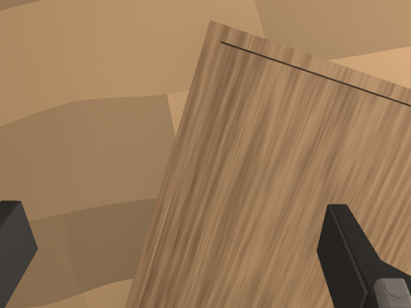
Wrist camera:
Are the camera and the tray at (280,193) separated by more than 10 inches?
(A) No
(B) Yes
(A) No
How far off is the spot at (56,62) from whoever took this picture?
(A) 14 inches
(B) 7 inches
(B) 7 inches
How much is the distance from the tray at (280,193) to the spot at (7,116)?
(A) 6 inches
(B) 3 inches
(A) 6 inches
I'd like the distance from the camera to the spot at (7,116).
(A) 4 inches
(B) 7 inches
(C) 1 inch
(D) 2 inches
(B) 7 inches
